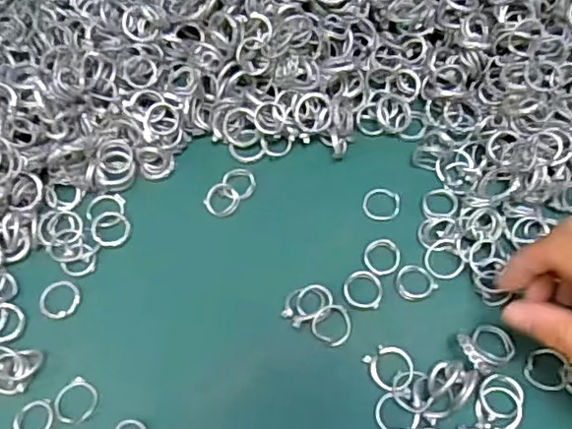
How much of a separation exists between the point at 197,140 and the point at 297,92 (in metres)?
0.070

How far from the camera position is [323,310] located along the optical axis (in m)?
0.326

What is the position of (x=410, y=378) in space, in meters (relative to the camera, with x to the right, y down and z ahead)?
(0.062, 0.083, 0.309)

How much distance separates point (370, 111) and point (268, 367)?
16.8 cm

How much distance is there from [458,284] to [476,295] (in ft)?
0.035

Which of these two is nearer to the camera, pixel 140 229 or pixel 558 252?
pixel 558 252

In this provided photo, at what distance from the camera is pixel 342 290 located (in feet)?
1.092

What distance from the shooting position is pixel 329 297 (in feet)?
1.083

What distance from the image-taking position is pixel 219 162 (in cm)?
37.7

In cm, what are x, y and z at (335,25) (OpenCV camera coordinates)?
(3.0, -11.7, 37.9)

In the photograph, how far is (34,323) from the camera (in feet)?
1.107

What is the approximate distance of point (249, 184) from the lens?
14.46 inches

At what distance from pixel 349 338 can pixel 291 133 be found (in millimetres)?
128

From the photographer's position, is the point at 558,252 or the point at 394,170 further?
the point at 394,170

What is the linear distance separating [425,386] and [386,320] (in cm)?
3.9

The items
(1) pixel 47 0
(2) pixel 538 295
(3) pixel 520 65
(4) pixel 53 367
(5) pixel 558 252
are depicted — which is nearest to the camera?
(5) pixel 558 252

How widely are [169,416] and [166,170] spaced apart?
145 millimetres

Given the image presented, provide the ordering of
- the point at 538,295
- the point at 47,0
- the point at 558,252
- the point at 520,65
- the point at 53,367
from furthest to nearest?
1. the point at 47,0
2. the point at 520,65
3. the point at 53,367
4. the point at 538,295
5. the point at 558,252

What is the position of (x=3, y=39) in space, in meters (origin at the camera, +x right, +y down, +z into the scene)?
(-0.184, -0.114, 0.395)

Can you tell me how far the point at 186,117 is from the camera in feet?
1.239

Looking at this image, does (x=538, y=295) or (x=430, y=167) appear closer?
(x=538, y=295)

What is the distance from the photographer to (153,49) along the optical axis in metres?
0.392

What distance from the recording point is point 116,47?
382mm
